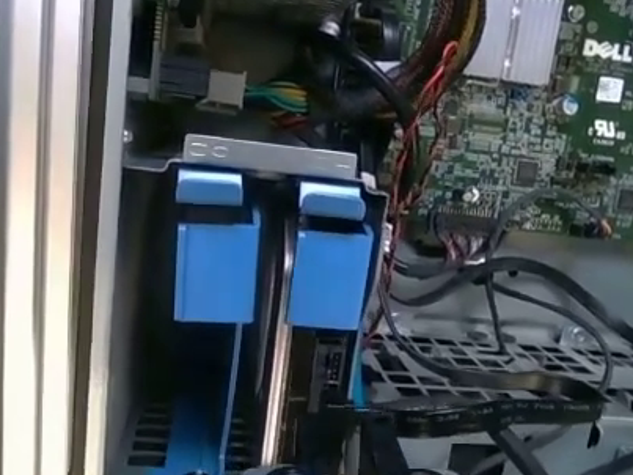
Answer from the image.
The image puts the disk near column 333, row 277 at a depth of 16 cm.
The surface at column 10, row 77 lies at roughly 28 cm from the camera.
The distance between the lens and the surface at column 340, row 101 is 24 cm.
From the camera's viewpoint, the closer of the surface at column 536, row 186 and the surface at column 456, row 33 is the surface at column 456, row 33.
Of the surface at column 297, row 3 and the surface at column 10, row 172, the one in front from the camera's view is the surface at column 297, row 3.
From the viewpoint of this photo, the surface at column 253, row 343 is 19 cm away.
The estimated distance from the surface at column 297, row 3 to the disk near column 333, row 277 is 12 cm.
